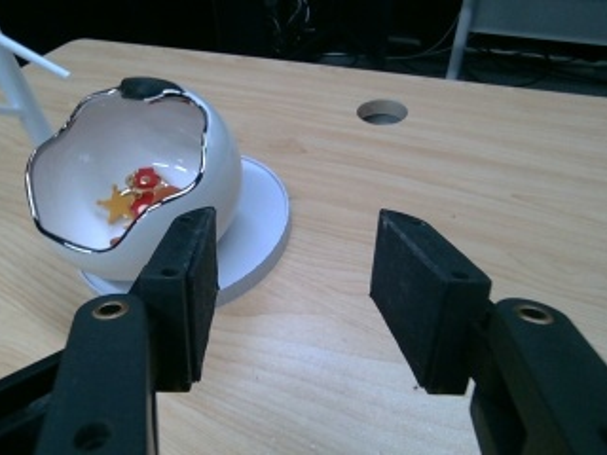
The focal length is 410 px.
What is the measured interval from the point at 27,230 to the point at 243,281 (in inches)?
8.24

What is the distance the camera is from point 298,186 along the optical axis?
350 millimetres

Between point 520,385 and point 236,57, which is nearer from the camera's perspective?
point 520,385

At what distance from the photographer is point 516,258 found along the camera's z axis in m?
0.29

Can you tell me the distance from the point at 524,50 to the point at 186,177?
1.93 meters

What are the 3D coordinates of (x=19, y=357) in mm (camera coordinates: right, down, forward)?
(-183, 84, 248)

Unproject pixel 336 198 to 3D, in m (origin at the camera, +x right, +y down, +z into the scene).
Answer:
(0.026, -0.024, 0.338)

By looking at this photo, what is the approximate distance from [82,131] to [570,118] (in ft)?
1.37

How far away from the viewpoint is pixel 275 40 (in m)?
1.69

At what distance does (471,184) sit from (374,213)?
8.3cm

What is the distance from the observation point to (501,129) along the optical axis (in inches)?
15.37

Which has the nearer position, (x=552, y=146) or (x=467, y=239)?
(x=467, y=239)

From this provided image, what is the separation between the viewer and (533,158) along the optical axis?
36.0 cm

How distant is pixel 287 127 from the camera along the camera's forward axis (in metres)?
0.41

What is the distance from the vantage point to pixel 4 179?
0.39 metres

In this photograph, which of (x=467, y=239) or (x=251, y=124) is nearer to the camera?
(x=467, y=239)

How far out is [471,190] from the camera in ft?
1.10
